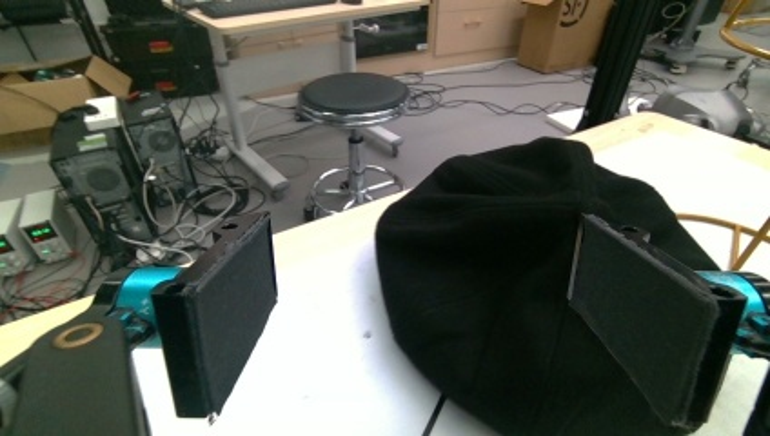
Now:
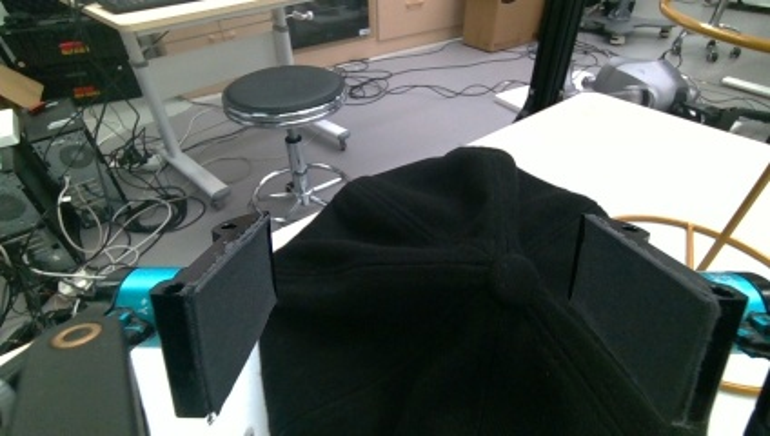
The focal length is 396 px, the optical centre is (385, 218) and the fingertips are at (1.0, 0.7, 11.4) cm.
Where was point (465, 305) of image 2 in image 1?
[558, 232]
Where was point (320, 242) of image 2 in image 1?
[432, 196]
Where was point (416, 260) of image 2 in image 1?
[519, 203]
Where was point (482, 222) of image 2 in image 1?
[568, 182]
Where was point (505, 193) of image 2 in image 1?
[586, 167]
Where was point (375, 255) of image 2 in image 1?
[483, 201]
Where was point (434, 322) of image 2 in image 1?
[531, 246]
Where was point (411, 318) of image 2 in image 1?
[512, 244]
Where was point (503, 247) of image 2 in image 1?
[587, 196]
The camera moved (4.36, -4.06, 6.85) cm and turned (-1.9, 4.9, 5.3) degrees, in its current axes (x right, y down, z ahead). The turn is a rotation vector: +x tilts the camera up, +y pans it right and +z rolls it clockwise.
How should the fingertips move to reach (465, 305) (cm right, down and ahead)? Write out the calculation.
Match in image 1: (558, 232)
Lens distortion: small
With the camera's turn undone = (558, 232) rotated by (1.9, -4.9, -5.3) degrees = (519, 205)
Disparity in y = 205 - 305 = -100 px
Pixels from centre = 205 - 218 = -13 px
Depth = (focal length × move down - pixels from centre × move ahead) / disparity = (396 × (-4.06) - (-13) × 6.85) / (-100) = (-1607.76 - (-89.05)) / (-100) = -1518.71 / (-100) = 15.2 cm
Right of the camera = (x - centre x) × depth / focal length = (465 - 385) × 15.2 / 396 = 3.1 cm
Down from the camera = (y - centre y) × depth / focal length = (305 - 218) × 15.2 / 396 = 3.3 cm
From the fingertips = (right, down, depth) - fingertips = (3.1, 3.3, 15.2) - (1.0, 0.7, 11.4) = (2.1, 2.6, 3.8) cm
If I closed now, would that point be between the fingertips? no
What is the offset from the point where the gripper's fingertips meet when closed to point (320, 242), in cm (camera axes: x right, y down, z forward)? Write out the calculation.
Match in image 1: (432, 196)
Lens distortion: small
With the camera's turn undone = (432, 196) rotated by (1.9, -4.9, -5.3) degrees = (395, 180)
Disparity in x = 395 - 320 = 75 px
Pixels from centre = 395 - 385 = 10 px
Depth = (focal length × move right - pixels from centre × move ahead) / disparity = (396 × 4.36 - 10 × 6.85) / 75 = (1726.56 - 68.5) / 75 = 1658.06 / 75 = 22.1 cm
Right of the camera = (x - centre x) × depth / focal length = (320 - 385) × 22.1 / 396 = -3.6 cm
Down from the camera = (y - centre y) × depth / focal length = (242 - 218) × 22.1 / 396 = 1.3 cm
From the fingertips = (right, down, depth) - fingertips = (-3.6, 1.3, 22.1) - (1.0, 0.7, 11.4) = (-4.6, 0.6, 10.7) cm
If I closed now, would that point be between the fingertips? no
